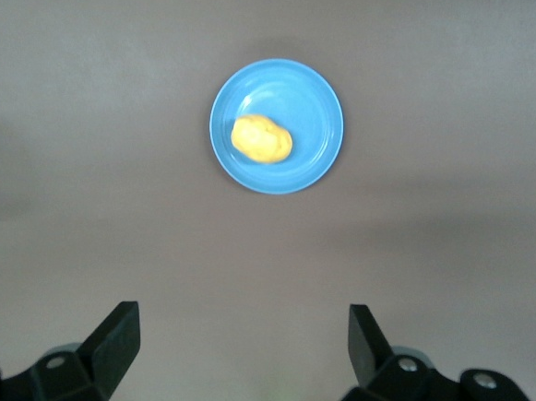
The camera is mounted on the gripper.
[request] Looking at this picture, how long is the yellow potato?
[reply] 0.090 meters
[request] Quick one: depth of the blue plate?
[reply] 0.541 meters
[request] Give me the depth of the yellow potato.
[reply] 0.507 meters
[request] Give me the width of the blue plate, please.
[reply] 0.199 meters
[request] Planning a pinch grasp on the yellow potato: how wide is it?
[reply] 0.060 meters
